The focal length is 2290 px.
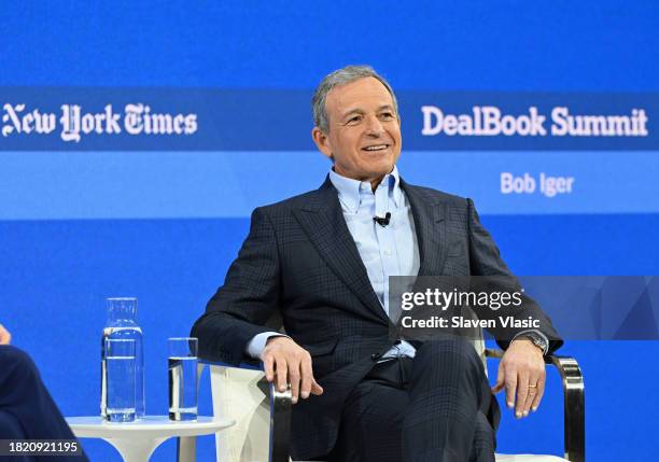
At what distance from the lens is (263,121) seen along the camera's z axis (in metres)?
8.66

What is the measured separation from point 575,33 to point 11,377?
200 inches

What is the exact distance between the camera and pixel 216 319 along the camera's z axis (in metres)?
6.04

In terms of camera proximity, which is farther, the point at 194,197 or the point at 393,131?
the point at 194,197

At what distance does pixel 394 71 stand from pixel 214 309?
282cm

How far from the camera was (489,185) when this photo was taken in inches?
351

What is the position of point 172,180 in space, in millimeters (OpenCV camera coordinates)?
(-584, -189, 8555)

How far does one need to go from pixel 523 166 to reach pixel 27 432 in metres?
4.87

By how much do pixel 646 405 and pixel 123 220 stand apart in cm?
225

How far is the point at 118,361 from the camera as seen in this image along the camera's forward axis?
229 inches

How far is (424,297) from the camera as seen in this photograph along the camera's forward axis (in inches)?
246

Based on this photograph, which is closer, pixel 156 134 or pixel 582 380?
pixel 582 380

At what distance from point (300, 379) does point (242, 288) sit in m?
0.95

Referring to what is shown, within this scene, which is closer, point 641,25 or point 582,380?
point 582,380

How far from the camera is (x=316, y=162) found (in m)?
8.75

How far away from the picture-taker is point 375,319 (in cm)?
618

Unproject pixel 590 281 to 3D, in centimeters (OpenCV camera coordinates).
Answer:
(102, 20, 898)

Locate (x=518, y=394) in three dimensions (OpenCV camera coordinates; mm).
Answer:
(448, 388, 5437)

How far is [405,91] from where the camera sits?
8.83 m

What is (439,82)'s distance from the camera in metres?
8.87

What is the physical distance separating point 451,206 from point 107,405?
140cm
